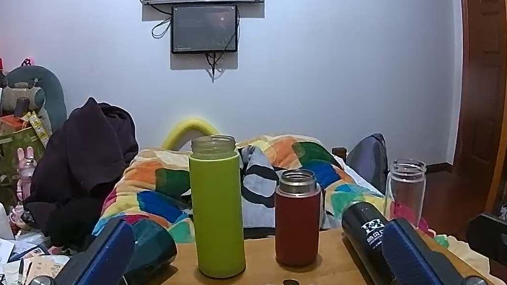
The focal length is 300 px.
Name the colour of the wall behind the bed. White, slightly bluish
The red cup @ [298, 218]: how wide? 6.0 cm, roughly.
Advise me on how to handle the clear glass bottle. Grip it gently around its body and keep it upright, since it could break if squeezed or knocked over.
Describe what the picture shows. Several bottles stand or lie on a wooden table in front of a bed with colourful bedding, with a dark screen mounted on the wall behind and a cluttered pile of things to the left.
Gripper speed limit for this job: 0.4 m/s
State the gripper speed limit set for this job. The gripper speed limit is 0.4 m/s.
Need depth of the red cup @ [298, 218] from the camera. 37.0 cm.
